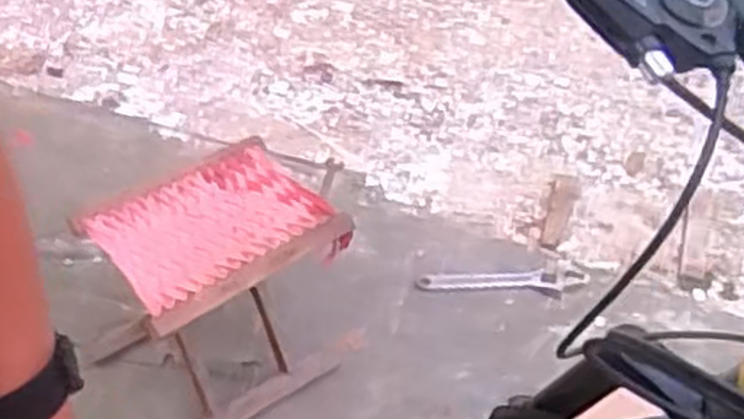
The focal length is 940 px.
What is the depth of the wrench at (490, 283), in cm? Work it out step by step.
Edges: (415, 279), (584, 284)
True size across the view ≈ 28.7 cm
Size in the image = √((584 - 415)² + (284 - 279)²) = 169 px
Depth = focal length × true size / size in the image = 940 × 28.7 / 169 = 159.6 cm
